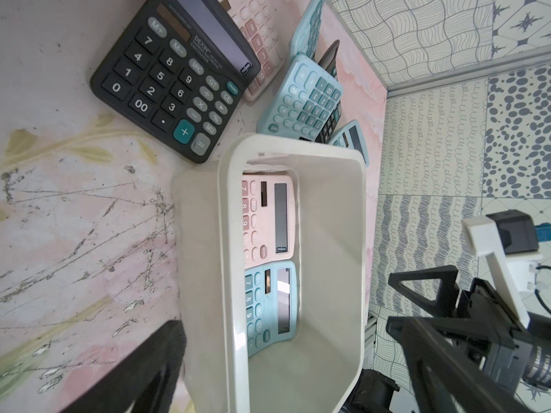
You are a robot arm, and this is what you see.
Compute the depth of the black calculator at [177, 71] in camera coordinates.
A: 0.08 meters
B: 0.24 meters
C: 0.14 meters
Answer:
B
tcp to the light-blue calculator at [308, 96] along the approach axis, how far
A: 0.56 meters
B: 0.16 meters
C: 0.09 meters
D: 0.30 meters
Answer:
D
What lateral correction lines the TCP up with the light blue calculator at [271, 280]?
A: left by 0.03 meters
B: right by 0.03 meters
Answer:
A
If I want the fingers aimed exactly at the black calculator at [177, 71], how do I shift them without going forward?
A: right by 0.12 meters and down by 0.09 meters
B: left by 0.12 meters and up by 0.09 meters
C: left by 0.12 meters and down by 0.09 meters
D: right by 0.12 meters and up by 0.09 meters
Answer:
B
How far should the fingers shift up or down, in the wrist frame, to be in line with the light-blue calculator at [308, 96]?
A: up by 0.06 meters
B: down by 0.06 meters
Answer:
A
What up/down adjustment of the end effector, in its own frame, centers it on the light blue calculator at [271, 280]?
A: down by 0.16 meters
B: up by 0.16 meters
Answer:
A
